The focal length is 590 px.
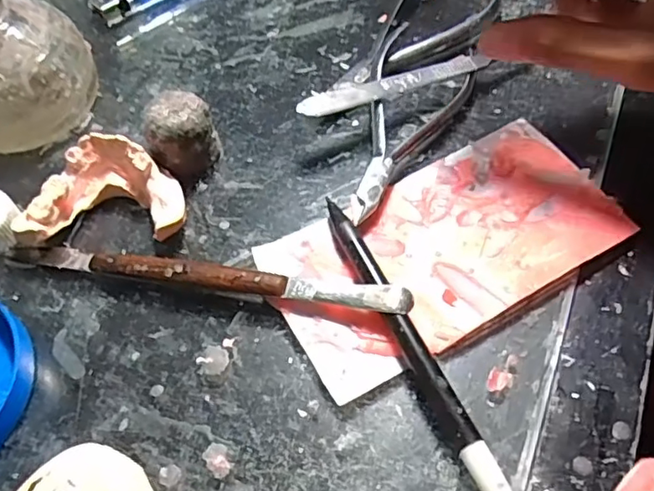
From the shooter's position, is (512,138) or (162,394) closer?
(162,394)

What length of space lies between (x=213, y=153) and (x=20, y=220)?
3.41 inches

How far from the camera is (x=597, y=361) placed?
8.56 inches

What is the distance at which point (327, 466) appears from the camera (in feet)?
0.67

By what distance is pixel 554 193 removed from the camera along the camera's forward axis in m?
0.25

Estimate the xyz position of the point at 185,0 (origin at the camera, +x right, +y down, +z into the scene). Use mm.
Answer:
(-87, -151, 362)

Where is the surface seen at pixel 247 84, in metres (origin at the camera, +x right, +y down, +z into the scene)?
(-0.042, -0.085, 0.310)

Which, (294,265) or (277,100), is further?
(277,100)

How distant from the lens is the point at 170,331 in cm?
23.1

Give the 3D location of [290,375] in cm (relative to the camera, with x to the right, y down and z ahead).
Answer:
(-1.4, 4.9, 22.0)

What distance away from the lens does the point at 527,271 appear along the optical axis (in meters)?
0.23

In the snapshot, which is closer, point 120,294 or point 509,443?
point 509,443

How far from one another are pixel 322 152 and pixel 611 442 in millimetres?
171

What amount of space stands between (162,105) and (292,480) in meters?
0.17

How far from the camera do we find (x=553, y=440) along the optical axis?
20.2 centimetres

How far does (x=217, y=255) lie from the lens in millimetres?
254

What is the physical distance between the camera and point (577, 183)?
0.26m

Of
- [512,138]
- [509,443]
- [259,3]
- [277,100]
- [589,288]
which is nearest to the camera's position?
[509,443]

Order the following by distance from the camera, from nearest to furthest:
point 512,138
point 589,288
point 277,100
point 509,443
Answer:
point 509,443
point 589,288
point 512,138
point 277,100

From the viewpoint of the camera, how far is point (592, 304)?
0.23m

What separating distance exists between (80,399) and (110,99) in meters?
0.16

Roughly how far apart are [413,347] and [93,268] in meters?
0.14

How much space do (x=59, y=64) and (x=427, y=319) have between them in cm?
20.5
